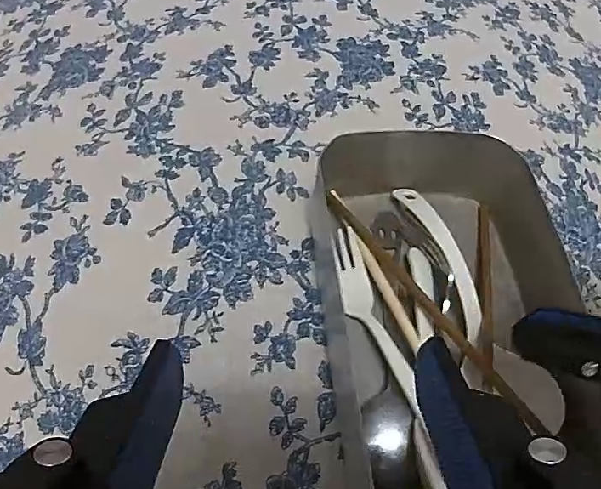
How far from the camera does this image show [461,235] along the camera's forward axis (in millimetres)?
310

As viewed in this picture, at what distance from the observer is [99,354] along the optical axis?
0.251 meters

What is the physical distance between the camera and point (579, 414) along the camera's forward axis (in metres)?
0.228

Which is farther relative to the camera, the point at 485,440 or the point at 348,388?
the point at 348,388

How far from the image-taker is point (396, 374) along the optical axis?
0.249m

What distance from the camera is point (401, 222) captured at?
1.005 ft

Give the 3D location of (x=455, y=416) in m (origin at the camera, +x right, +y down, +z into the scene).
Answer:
(0.030, 0.034, 0.095)

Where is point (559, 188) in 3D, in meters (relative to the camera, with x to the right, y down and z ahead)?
(0.187, -0.039, 0.342)

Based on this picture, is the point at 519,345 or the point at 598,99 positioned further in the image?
the point at 598,99

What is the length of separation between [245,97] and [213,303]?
164 mm

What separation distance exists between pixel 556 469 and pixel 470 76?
386mm

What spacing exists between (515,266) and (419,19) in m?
0.268

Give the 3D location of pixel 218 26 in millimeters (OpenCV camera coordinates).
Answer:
(-70, -183, 411)

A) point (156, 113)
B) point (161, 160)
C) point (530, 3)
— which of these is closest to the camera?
point (161, 160)

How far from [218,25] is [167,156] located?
15.7 cm

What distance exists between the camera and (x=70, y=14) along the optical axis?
0.417 metres

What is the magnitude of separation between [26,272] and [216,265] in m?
0.112

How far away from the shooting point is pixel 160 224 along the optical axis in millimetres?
298

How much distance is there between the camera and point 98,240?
0.288 m

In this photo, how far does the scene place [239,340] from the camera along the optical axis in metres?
0.264

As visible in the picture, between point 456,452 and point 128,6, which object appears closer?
point 456,452

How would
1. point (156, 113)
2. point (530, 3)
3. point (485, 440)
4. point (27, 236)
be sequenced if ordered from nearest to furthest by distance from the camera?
point (485, 440) < point (27, 236) < point (156, 113) < point (530, 3)

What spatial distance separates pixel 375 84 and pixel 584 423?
28.0cm
